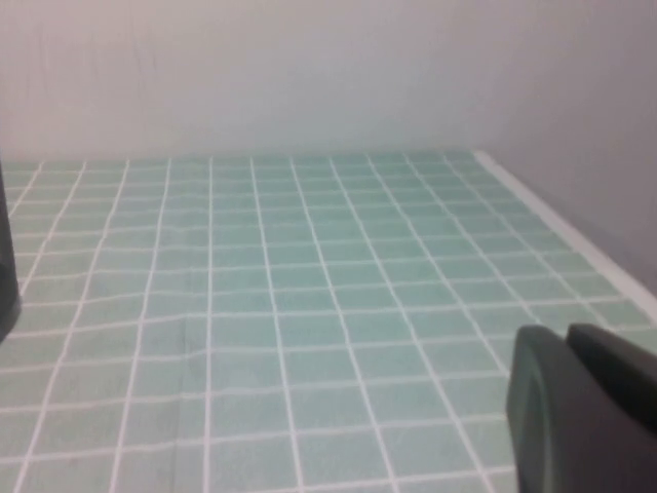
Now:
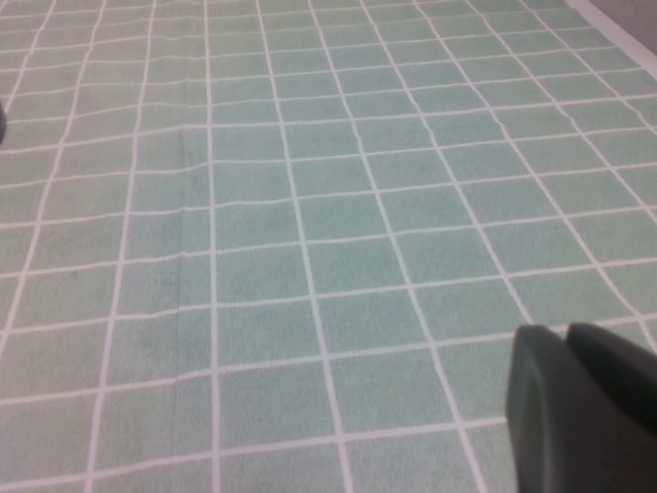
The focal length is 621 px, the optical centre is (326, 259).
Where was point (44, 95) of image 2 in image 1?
[59, 279]
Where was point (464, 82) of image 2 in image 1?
[439, 279]
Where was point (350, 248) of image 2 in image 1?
[336, 439]
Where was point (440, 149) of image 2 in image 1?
[419, 343]
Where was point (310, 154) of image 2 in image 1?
[300, 344]
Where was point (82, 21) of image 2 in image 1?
[98, 210]
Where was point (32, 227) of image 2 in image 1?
[38, 412]
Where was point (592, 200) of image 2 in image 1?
hidden
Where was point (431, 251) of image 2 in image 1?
[411, 445]
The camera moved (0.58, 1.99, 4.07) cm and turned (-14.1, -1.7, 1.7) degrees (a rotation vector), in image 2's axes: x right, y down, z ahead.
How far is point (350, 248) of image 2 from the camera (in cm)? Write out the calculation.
In image 1: (336, 439)
Lens distortion: small
Without the rotation = (336, 439) rotated by (14.1, 1.7, -1.7) degrees = (357, 281)
Shift in y = 281 − 248 = 33 px
Pixels from centre = 281 − 259 = 22 px
Depth = (focal length × move down − pixels from centre × move ahead) / shift = (621 × 1.99 − 22 × 4.07) / 33 = (1235.79 − 89.54) / 33 = 1146.25 / 33 = 34.7 cm
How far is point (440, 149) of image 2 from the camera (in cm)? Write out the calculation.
In image 1: (419, 343)
Lens distortion: small
Without the rotation = (419, 343) rotated by (14.1, 1.7, -1.7) degrees = (438, 186)
Shift in y = 186 − 149 = 37 px
Pixels from centre = 186 − 259 = -73 px
Depth = (focal length × move down − pixels from centre × move ahead) / shift = (621 × 1.99 − (-73) × 4.07) / 37 = (1235.79 − (-297.11)) / 37 = 1532.9 / 37 = 41.4 cm
